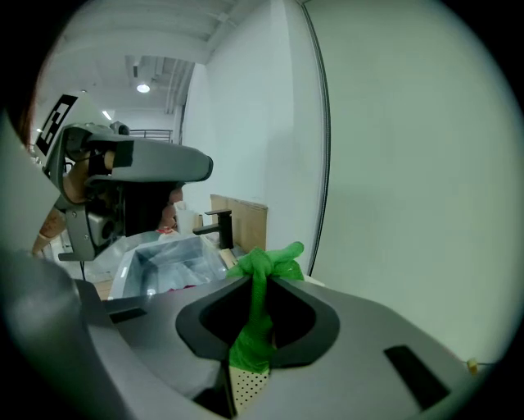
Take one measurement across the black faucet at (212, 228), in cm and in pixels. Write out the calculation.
Physical size ≈ 15.1 cm
Edges: (192, 230), (231, 228)
Size in the image = √((231 − 192)² + (230 − 228)²) = 39 px
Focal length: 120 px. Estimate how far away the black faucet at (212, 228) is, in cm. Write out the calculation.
Depth = focal length × physical size / size in the image = 120 × 15.1 / 39 = 46.5 cm
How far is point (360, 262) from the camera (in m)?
0.38
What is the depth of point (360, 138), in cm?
32.9
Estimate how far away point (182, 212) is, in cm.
125.4
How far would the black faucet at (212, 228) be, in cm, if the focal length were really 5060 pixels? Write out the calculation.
Depth = focal length × physical size / size in the image = 5060 × 15.1 / 39 = 1959.1 cm
